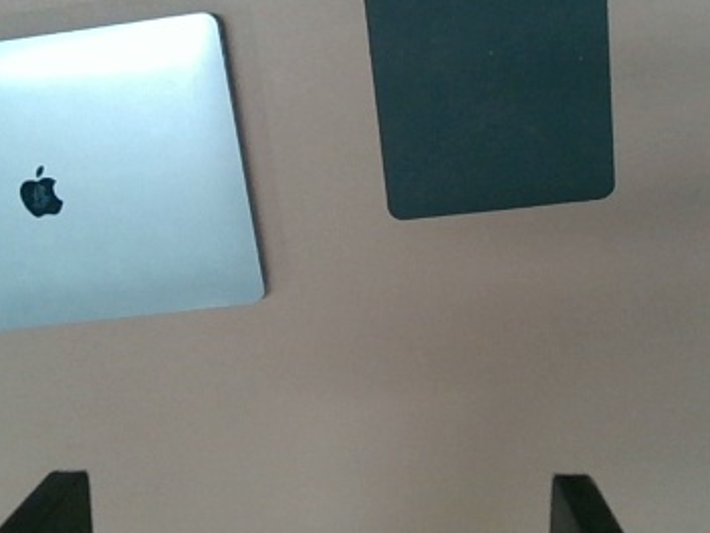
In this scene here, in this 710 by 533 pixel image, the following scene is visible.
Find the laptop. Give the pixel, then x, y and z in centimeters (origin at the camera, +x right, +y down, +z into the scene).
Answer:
[43,176], at (-22.7, -6.6, 56.8)

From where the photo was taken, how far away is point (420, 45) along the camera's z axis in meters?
0.532

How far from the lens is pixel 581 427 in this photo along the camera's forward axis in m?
0.625

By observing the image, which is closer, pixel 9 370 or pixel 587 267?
pixel 587 267

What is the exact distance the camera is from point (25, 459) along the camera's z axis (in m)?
0.656

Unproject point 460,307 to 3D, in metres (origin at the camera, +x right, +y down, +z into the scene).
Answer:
(0.080, 0.031, 0.596)

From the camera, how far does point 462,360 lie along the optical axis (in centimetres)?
61.0

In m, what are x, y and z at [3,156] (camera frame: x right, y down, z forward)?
(-0.255, -0.080, 0.565)

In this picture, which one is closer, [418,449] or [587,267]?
[587,267]

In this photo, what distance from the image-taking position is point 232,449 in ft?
2.115

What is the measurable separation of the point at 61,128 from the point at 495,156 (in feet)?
1.019

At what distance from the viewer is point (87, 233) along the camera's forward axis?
1.908ft

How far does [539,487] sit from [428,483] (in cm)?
9.0

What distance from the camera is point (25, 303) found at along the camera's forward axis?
604 mm

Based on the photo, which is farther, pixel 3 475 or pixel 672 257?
pixel 3 475

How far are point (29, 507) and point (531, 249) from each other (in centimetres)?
48.3

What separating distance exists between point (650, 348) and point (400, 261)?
20.5 centimetres

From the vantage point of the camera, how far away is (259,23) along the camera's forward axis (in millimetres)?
534
